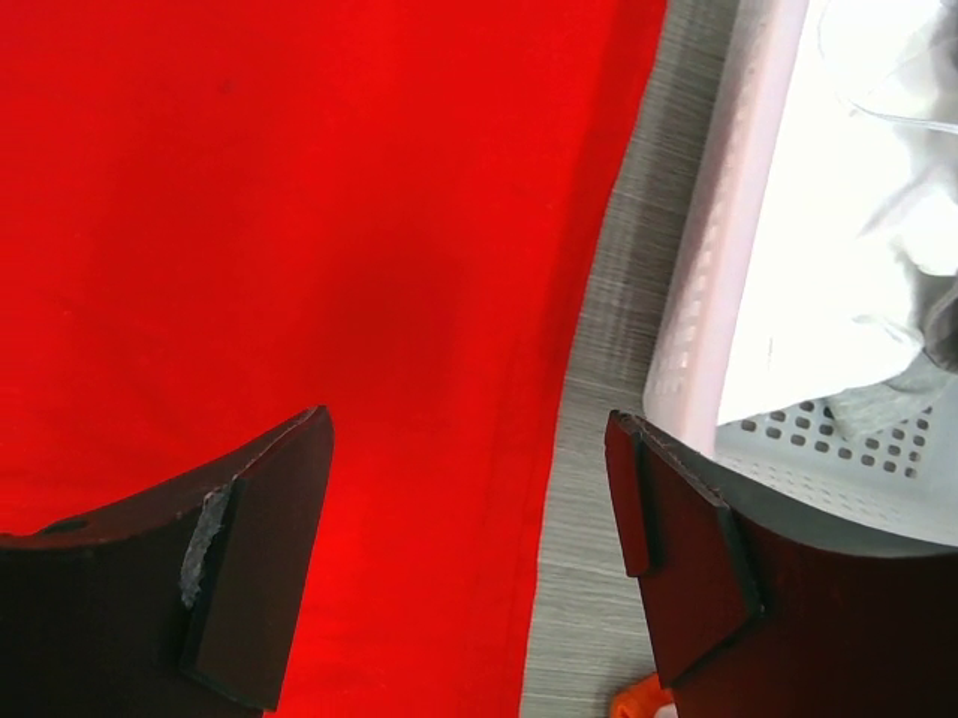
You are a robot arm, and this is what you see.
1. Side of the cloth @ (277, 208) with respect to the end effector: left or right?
left
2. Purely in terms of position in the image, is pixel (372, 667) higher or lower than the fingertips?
Lower
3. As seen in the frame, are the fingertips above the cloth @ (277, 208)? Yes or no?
No
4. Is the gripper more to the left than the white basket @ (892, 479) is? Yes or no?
Yes
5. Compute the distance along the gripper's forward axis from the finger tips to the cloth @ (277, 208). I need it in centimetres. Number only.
13.5
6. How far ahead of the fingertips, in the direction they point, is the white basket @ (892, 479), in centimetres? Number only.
7.8
